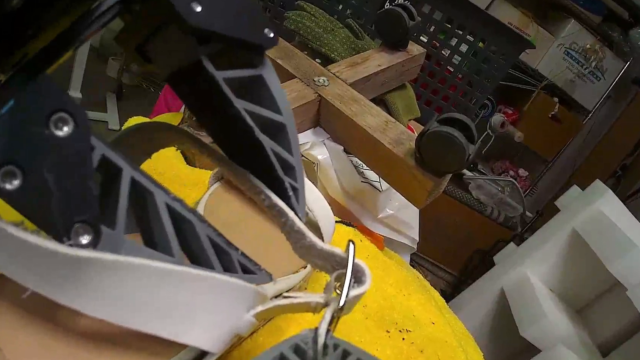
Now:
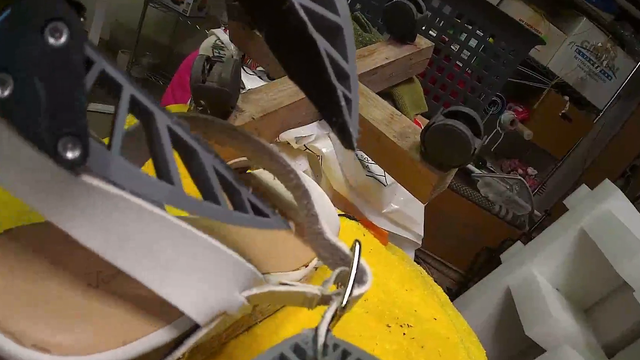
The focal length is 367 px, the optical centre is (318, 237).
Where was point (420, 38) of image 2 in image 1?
[412, 44]
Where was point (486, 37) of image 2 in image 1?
[476, 42]
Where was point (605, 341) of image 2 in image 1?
[599, 340]
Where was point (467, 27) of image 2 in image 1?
[458, 32]
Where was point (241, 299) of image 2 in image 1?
[249, 319]
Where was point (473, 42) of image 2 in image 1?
[463, 47]
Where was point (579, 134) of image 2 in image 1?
[569, 135]
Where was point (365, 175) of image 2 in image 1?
[361, 181]
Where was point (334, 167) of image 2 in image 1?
[330, 174]
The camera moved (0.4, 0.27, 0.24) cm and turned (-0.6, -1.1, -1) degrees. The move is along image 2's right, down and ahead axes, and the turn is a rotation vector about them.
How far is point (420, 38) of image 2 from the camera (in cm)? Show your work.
In image 1: (412, 44)
Lens distortion: too large to triangulate
Estimated depth ≈ 44.4 cm
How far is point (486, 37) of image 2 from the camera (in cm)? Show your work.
In image 1: (476, 42)
Lens distortion: too large to triangulate
Estimated depth ≈ 61.5 cm
